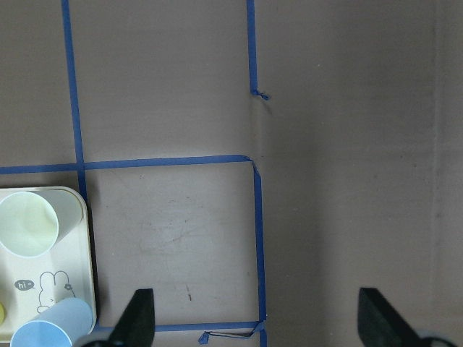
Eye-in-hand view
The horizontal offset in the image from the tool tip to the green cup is 28.4 cm left.
